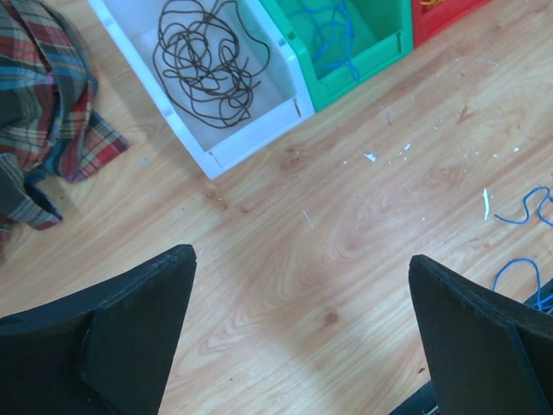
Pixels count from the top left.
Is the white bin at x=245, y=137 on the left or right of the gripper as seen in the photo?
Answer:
I'm going with left.
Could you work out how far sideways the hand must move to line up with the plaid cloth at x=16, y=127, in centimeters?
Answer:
Just about 25.7 centimeters left.
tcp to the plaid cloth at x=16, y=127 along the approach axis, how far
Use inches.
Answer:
The plaid cloth at x=16, y=127 is 7.2 inches ahead.
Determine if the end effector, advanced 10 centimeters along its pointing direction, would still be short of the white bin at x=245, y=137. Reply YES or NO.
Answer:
YES
